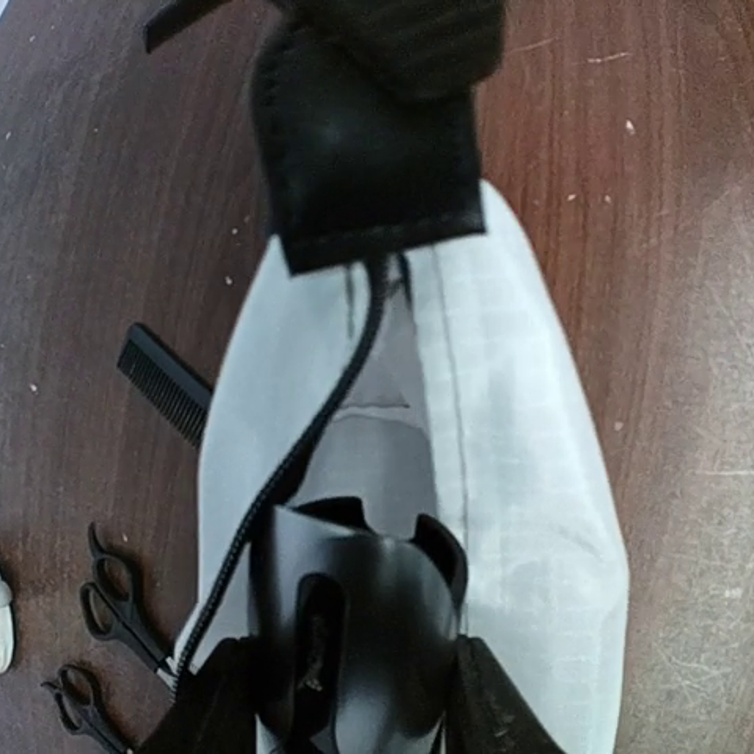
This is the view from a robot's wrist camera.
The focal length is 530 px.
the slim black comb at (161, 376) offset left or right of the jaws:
84 millimeters to the left
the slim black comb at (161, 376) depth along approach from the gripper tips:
145 millimeters
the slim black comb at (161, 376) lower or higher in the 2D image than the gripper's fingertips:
higher
